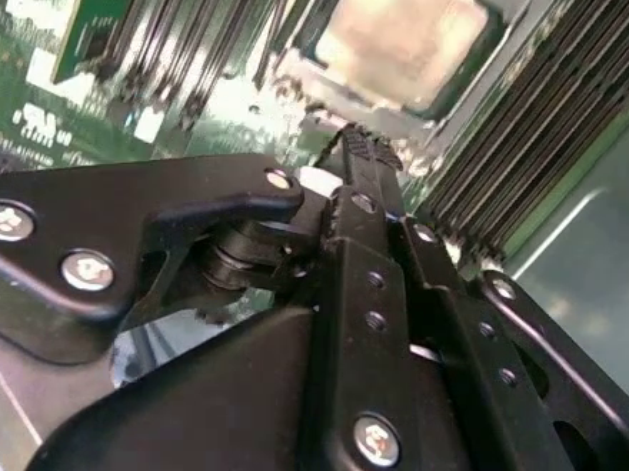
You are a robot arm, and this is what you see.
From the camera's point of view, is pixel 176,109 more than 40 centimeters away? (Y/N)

N

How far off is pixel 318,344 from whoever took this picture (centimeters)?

7.9 centimeters

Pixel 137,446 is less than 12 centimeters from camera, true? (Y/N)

Y

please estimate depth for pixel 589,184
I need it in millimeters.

206 millimeters

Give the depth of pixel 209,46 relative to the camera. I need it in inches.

7.0 inches

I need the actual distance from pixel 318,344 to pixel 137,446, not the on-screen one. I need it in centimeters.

2.9 centimeters

